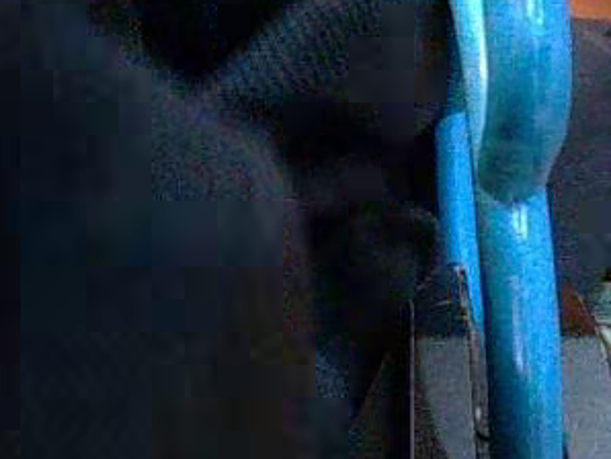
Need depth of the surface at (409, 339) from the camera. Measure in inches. 3.2 inches
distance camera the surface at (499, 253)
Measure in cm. 7.3 centimeters
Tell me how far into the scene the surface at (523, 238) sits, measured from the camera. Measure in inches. 2.8 inches
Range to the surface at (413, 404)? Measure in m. 0.074 meters
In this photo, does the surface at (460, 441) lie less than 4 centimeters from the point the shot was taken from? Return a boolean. False
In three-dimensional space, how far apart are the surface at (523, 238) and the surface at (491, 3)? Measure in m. 0.022 meters
